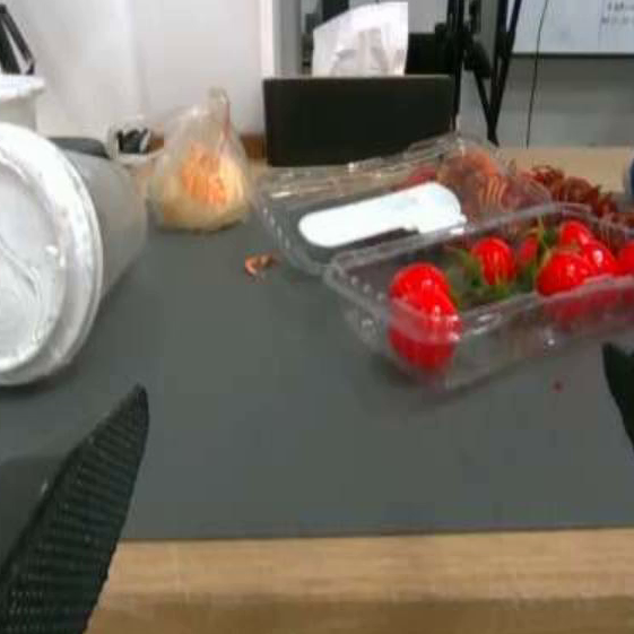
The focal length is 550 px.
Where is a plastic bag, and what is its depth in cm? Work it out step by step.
Position in the image: (200, 181)
Edge pixels: (159, 157), (246, 162)
Apparent size = √((246 - 159)² + (162 - 157)²) = 87 px
True size ≈ 7.0 cm
Depth = focal length × true size / apparent size = 550 × 7.0 / 87 = 44.3 cm
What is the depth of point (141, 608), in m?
0.17
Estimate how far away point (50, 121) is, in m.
0.78
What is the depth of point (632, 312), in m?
0.29
